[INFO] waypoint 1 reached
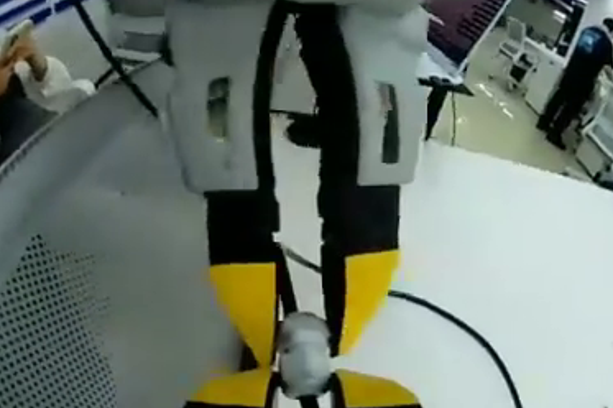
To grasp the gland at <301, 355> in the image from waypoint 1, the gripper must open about 18 mm.
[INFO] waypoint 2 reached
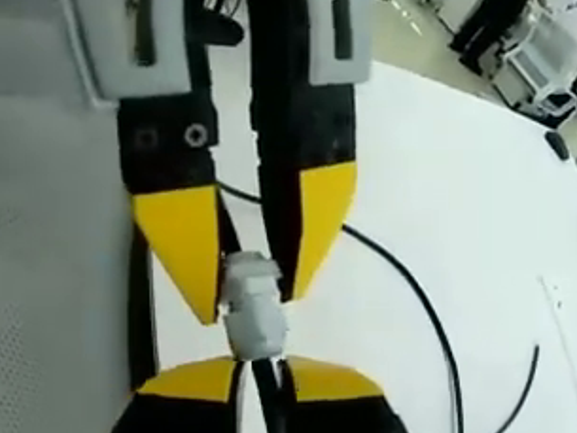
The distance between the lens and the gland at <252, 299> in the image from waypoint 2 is 109 mm.
